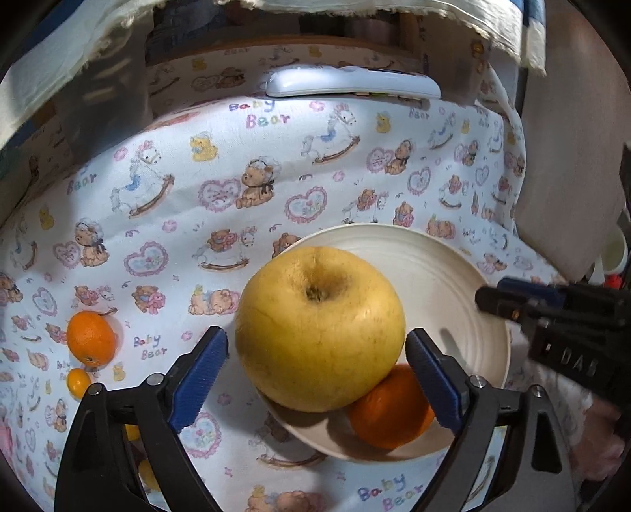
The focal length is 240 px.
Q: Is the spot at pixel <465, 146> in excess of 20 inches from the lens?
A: no
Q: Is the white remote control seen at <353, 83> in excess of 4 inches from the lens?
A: yes
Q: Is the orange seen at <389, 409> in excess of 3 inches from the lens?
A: yes
